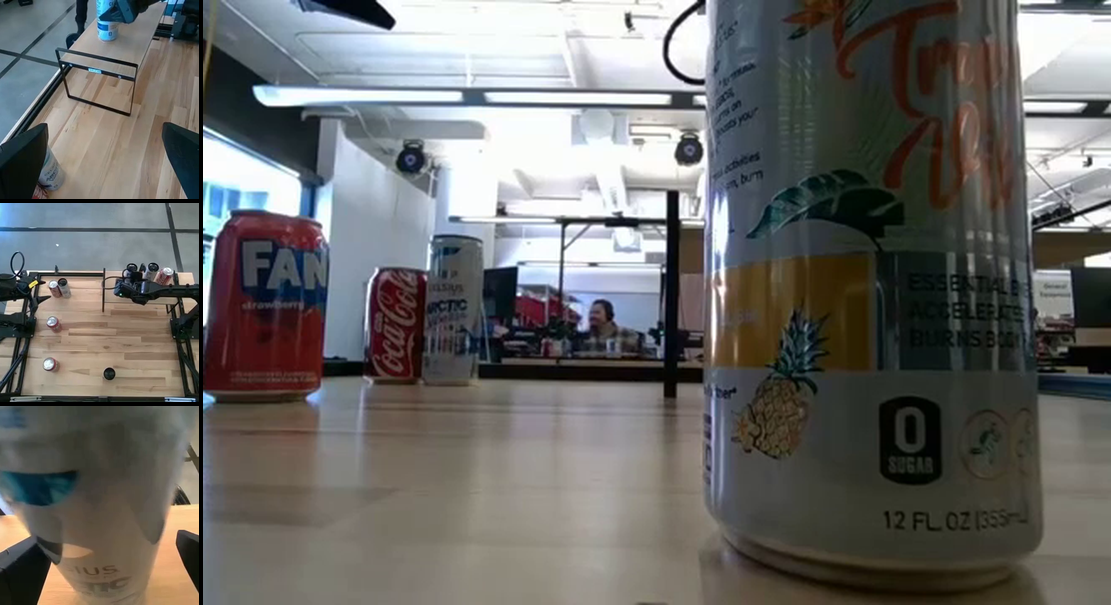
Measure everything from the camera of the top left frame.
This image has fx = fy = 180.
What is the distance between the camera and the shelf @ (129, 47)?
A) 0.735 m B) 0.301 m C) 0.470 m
C

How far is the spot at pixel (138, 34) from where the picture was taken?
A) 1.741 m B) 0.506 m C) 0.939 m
B

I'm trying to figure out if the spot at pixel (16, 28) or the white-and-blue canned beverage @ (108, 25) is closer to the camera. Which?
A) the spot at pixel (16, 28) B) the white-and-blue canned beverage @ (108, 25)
B

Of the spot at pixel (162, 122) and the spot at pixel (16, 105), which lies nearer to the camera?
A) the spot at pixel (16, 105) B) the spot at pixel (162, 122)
B

